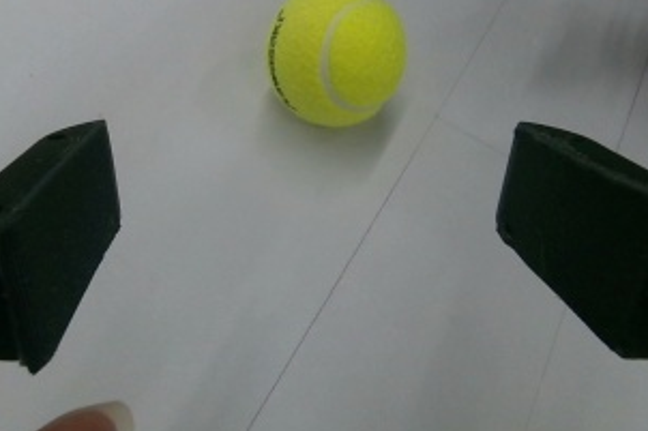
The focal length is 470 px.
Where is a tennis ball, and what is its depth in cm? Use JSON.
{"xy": [337, 37], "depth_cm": 19.1}
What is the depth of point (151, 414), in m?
0.172
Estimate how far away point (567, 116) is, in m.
0.263
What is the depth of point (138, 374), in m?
0.178
